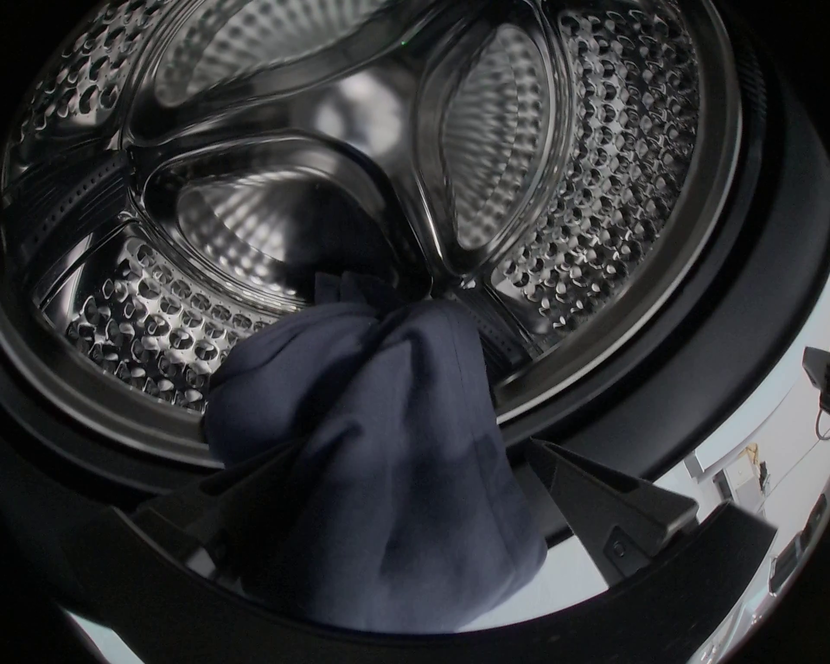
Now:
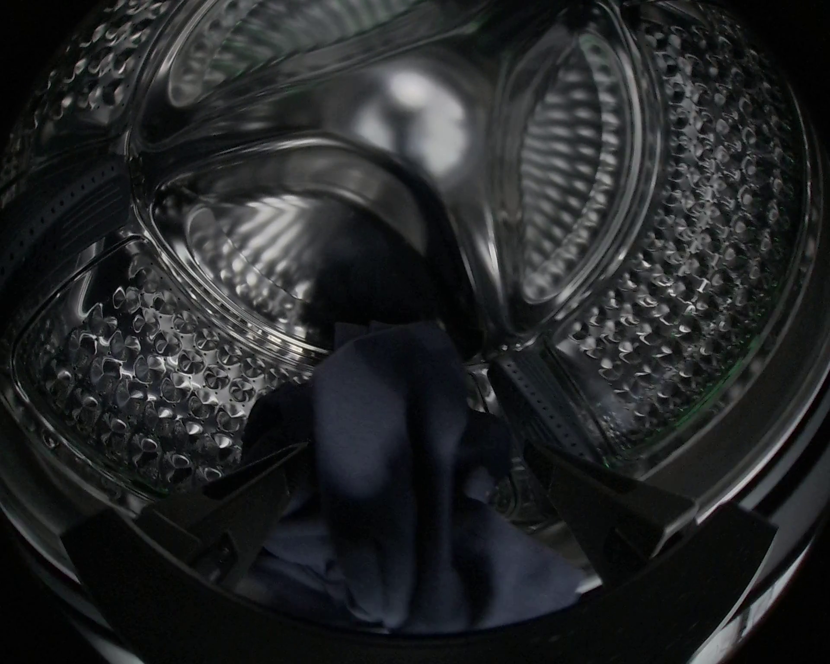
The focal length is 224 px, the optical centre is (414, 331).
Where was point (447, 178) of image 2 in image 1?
[388, 155]
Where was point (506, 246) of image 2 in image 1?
[437, 206]
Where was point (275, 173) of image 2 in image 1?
[252, 159]
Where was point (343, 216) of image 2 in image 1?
[309, 189]
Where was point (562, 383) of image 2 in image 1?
[496, 309]
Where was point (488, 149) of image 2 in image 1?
[416, 132]
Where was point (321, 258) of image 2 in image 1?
[295, 224]
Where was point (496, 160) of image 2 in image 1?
[423, 139]
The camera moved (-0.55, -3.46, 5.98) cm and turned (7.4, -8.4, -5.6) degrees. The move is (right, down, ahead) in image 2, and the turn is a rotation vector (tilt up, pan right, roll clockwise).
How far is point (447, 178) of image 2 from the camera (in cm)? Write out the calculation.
In image 1: (388, 155)
Lens distortion: too large to triangulate
Depth by eye: about 13.1 cm
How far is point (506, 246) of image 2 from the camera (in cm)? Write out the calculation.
In image 1: (437, 206)
Lens distortion: too large to triangulate
Depth by eye: about 17.1 cm
